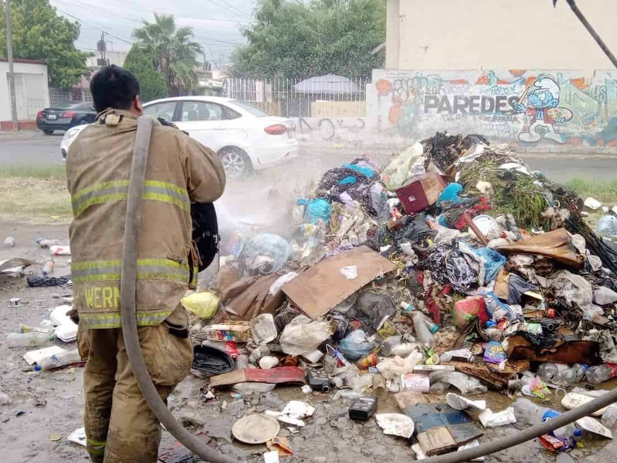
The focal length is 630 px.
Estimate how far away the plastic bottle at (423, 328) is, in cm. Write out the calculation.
Edge pixels: (416, 310), (428, 345)
True size ≈ 26.9 cm
Size in the image = √((428 − 416)² + (345 − 310)²) = 37 px
Distance from the camera = focal length × true size / size in the image = 630 × 26.9 / 37 = 458.0 cm
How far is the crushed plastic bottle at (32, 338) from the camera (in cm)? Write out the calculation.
Edge pixels: (5, 341), (54, 337)
True size ≈ 35.0 cm
Size in the image = √((54 − 5)² + (341 − 337)²) = 49 px
Distance from the camera = focal length × true size / size in the image = 630 × 35.0 / 49 = 450.0 cm
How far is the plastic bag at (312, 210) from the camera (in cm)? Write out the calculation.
Edge pixels: (296, 204), (331, 204)
True size ≈ 36.1 cm
Size in the image = 331 − 296 = 35 px
Distance from the camera = focal length × true size / size in the image = 630 × 36.1 / 35 = 649.8 cm
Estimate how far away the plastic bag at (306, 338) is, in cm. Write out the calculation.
Edge pixels: (280, 334), (332, 334)
True size ≈ 36.0 cm
Size in the image = 332 − 280 = 52 px
Distance from the camera = focal length × true size / size in the image = 630 × 36.0 / 52 = 436.2 cm
